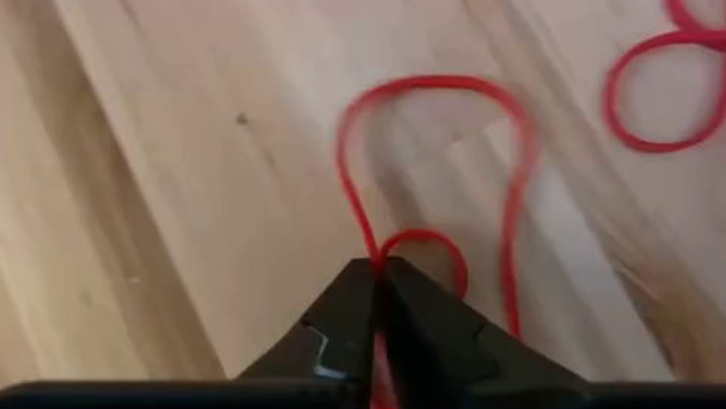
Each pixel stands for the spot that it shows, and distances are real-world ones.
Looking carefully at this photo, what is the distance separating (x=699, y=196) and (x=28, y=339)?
150 mm

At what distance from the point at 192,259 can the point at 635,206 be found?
0.094 meters

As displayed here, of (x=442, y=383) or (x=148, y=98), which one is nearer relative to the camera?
(x=442, y=383)

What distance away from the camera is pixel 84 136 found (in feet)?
0.376

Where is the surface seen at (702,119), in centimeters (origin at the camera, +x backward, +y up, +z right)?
(-9.9, 1.7, 6.6)

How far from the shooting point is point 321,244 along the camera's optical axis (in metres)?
0.107

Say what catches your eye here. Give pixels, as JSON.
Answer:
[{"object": "red band", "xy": [437, 171]}]

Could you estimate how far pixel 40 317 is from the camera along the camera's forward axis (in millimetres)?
114

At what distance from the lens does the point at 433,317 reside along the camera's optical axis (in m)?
0.077

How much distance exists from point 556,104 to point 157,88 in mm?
88

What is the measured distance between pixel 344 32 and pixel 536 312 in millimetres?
72

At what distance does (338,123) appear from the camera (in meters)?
0.107

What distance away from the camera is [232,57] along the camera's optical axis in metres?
0.111

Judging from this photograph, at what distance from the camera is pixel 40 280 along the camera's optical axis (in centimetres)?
11.4

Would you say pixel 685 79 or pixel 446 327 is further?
pixel 685 79

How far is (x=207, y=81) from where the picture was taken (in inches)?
4.39

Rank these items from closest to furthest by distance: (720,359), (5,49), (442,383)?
(442,383) → (720,359) → (5,49)

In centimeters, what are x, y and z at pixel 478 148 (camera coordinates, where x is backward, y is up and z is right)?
(-10.4, 1.2, 2.4)
